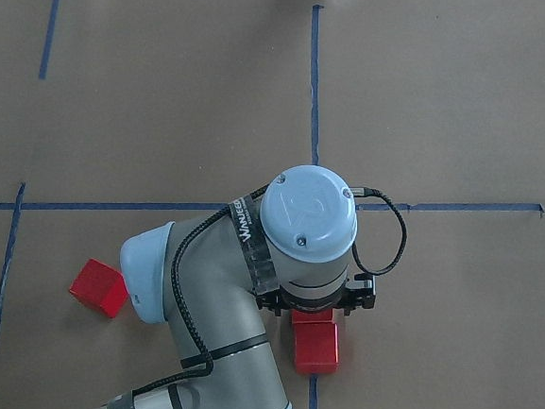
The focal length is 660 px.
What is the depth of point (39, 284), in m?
0.855
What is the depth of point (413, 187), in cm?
90.8
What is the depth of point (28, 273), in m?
0.858
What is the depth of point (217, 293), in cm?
52.3
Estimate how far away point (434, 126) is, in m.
0.944
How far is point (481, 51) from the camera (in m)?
0.989
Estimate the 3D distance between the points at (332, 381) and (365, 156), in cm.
32.2
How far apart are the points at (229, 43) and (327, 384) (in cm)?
53.7
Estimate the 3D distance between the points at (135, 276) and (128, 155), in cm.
46.3
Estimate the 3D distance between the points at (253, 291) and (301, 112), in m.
0.467
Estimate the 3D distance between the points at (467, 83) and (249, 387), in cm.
64.5
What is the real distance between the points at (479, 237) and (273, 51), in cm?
41.6
